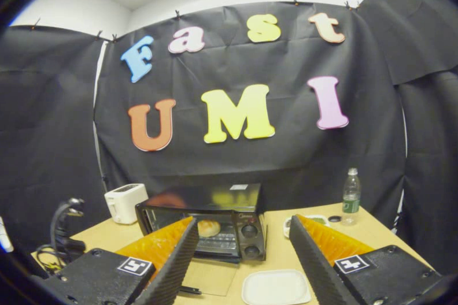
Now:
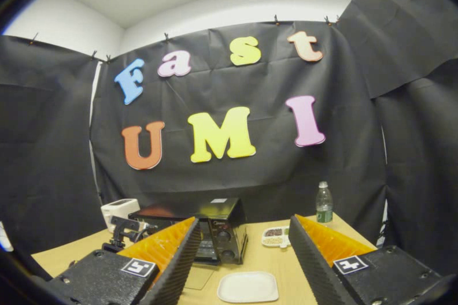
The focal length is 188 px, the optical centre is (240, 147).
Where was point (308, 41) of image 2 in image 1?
[330, 22]
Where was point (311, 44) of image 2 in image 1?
[333, 26]
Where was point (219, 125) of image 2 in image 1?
[235, 103]
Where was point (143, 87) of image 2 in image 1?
[152, 64]
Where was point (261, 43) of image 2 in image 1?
[280, 21]
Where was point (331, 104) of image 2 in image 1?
[354, 87]
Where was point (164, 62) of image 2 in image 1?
[175, 39]
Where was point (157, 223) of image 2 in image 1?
[165, 215]
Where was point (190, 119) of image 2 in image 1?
[204, 96]
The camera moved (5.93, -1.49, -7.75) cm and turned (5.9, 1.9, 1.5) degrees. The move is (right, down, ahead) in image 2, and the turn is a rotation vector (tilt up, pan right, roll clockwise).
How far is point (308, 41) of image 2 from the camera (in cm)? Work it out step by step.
Match in image 1: (330, 22)
Lens distortion: too large to triangulate
Depth ≈ 107.0 cm
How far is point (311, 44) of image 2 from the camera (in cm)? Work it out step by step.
Match in image 1: (333, 26)
Lens distortion: too large to triangulate
Depth ≈ 106.8 cm
